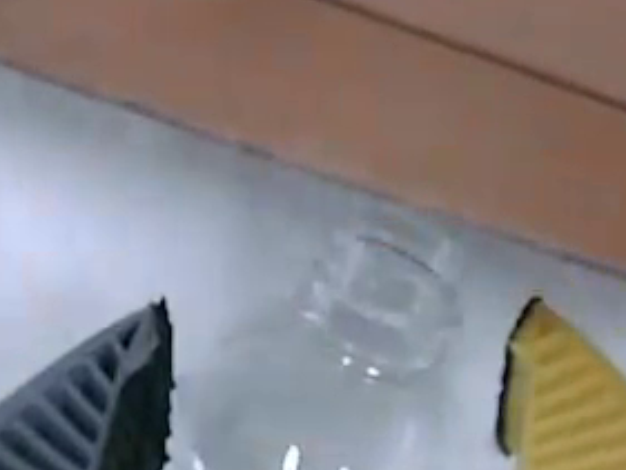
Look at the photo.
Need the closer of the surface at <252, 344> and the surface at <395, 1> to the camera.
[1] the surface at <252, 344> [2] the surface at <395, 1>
2
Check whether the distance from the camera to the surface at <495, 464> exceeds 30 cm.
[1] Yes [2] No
2
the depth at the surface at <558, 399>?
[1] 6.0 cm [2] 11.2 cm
2
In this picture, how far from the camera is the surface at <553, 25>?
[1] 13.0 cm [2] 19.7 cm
1
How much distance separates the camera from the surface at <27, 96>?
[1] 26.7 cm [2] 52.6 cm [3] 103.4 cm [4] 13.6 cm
4
